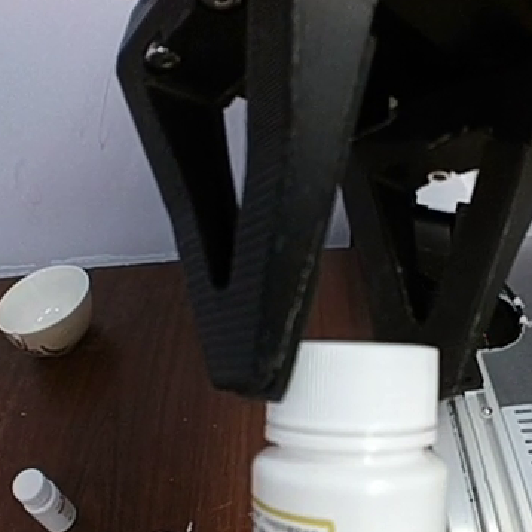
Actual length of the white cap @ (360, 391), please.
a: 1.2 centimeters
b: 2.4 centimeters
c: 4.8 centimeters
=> b: 2.4 centimeters
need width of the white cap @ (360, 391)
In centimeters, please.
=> 1.4 centimeters
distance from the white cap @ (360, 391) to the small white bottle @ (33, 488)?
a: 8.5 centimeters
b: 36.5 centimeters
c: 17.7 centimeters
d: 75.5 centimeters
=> b: 36.5 centimeters
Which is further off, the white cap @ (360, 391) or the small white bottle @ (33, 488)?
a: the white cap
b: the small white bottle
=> b: the small white bottle
